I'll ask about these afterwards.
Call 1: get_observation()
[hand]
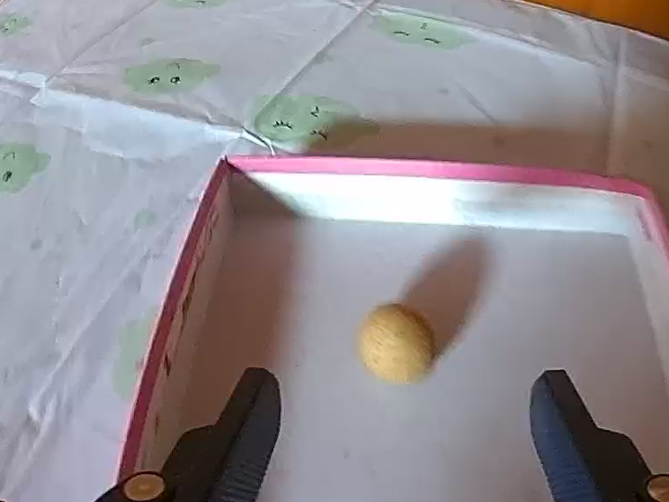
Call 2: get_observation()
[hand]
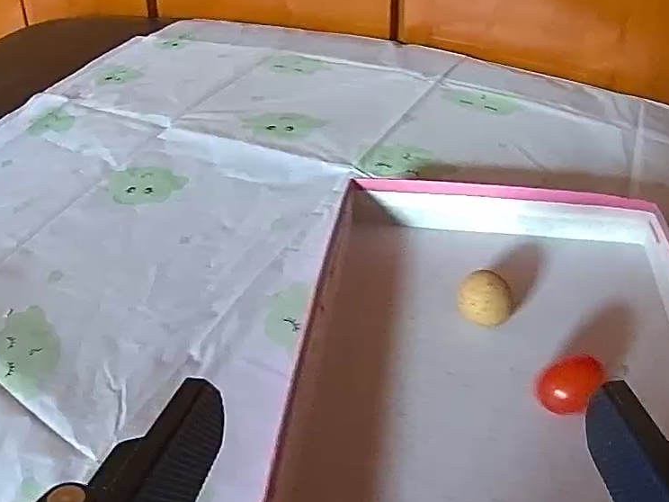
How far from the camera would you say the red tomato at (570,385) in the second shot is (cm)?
22.3cm
